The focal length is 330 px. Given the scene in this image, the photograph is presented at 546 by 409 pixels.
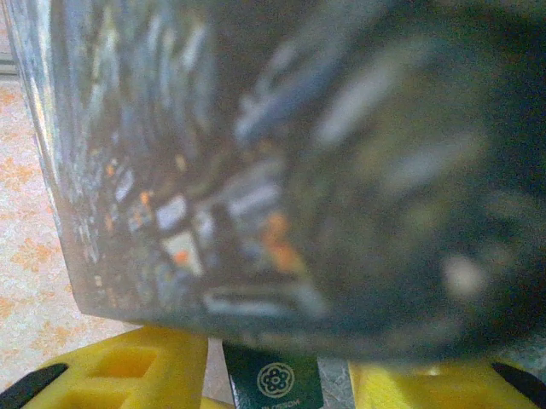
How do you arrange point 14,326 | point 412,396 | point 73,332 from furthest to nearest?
1. point 73,332
2. point 14,326
3. point 412,396

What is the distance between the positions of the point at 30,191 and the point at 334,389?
2.120ft

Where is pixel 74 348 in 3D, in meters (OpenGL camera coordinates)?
(-0.347, -0.252, -0.567)

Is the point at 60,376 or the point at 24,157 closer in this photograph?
the point at 60,376

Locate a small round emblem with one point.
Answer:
(274, 379)

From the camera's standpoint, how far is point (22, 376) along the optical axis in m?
0.523

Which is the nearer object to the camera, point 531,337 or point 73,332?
point 531,337

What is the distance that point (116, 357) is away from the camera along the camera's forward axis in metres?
0.070

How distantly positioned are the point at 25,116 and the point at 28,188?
13.6cm

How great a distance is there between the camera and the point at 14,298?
53.8cm

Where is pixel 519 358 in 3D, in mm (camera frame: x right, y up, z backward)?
(56, -36, -77)

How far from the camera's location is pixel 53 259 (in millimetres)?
577

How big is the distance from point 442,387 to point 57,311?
66.6 cm

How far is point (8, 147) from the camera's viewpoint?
576 mm

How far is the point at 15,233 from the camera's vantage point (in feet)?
1.826

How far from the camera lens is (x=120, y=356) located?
71 mm

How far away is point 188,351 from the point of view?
0.074 meters

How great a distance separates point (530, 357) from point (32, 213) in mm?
695
